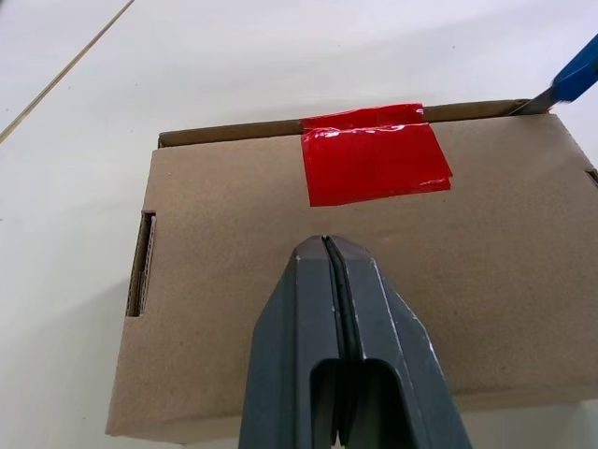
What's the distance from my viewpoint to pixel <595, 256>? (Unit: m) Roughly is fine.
0.10 meters

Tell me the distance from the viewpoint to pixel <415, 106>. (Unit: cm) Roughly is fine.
13 centimeters

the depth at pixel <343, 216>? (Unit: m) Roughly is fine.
0.11 meters

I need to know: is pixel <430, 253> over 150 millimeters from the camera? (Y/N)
N

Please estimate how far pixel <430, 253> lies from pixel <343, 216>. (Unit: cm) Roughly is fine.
3 centimeters

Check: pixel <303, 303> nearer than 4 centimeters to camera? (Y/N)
N

